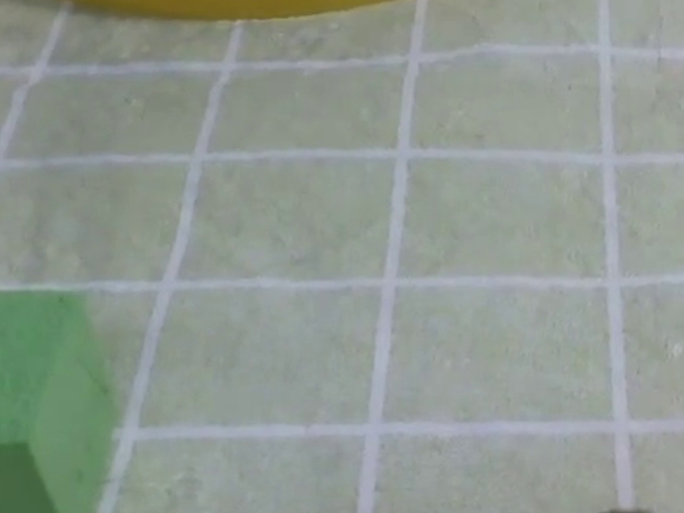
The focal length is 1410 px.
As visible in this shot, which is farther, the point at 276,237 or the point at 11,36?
the point at 11,36

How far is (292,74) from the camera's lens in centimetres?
36.1

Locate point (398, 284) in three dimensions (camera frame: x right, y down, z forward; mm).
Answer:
(12, 6, 304)

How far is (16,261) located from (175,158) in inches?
1.80

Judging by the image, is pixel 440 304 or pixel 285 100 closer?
pixel 440 304

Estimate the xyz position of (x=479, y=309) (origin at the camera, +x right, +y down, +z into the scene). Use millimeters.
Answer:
(29, 11, 296)

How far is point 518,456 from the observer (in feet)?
0.878

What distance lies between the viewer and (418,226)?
316 millimetres

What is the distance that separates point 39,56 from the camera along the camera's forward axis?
1.232ft

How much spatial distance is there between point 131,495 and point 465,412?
0.215ft

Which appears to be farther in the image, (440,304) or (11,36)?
(11,36)

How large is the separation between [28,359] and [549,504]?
0.317ft

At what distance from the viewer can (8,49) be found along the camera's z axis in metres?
0.379

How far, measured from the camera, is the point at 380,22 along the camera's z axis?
0.377 meters

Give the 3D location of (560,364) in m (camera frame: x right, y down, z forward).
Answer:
(0.044, 0.022, 0.284)

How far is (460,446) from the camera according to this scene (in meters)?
0.270

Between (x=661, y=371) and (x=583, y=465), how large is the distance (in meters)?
0.029

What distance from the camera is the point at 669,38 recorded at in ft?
1.183

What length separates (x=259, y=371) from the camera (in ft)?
0.947

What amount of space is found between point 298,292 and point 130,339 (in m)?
0.037

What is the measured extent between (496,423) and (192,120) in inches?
4.76
